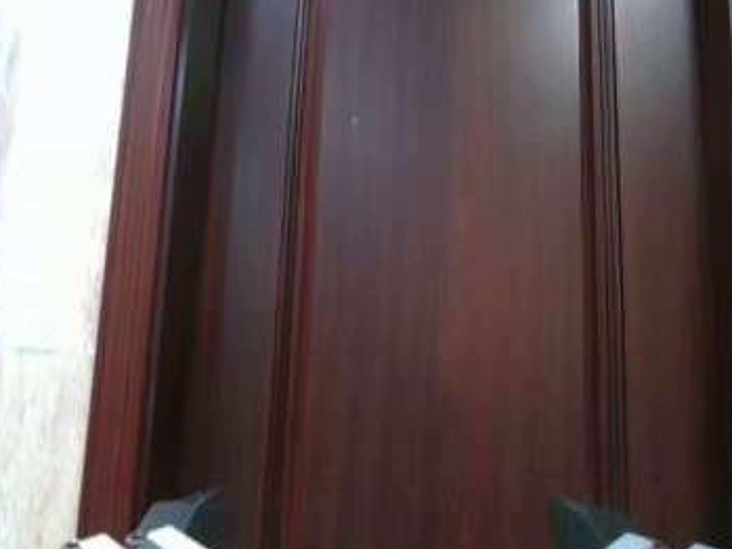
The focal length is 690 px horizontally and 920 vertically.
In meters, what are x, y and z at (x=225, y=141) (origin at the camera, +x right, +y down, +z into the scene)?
(-0.209, -0.148, 1.013)

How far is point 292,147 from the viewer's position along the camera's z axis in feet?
3.260

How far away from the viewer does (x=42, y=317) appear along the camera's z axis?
892 mm

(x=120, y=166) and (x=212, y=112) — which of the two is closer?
(x=120, y=166)

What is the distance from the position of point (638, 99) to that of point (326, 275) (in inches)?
18.00

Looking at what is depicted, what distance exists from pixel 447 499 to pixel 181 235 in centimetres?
43.8

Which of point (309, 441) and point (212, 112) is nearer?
point (309, 441)

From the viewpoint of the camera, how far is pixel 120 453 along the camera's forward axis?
82.2 centimetres

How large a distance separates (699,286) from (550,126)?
245 mm

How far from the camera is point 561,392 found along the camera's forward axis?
871 mm

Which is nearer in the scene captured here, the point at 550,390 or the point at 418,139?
the point at 550,390

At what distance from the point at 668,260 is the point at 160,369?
0.653 metres

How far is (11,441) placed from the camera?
0.862 m

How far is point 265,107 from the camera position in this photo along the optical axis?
39.93 inches

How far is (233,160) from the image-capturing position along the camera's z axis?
3.300 feet

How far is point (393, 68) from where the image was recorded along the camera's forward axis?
0.995 m

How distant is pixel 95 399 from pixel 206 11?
0.441m

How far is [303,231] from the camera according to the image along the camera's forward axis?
967 mm

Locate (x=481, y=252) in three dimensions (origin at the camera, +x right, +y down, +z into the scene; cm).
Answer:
(15.5, -2.2, 92.3)

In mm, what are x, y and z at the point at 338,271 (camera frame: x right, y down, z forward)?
(-38, -3, 949)

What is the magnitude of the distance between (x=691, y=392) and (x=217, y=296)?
24.73 inches
